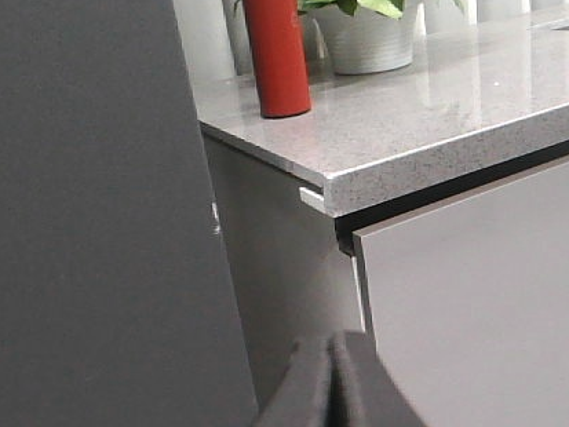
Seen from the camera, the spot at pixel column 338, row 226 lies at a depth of 65.6cm.
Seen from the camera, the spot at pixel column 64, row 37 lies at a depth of 45.4cm.
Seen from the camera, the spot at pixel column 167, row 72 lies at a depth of 49.4cm.
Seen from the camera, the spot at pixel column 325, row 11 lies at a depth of 103.2cm.
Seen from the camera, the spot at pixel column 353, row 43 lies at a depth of 103.3cm.
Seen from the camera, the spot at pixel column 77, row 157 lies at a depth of 47.6cm.
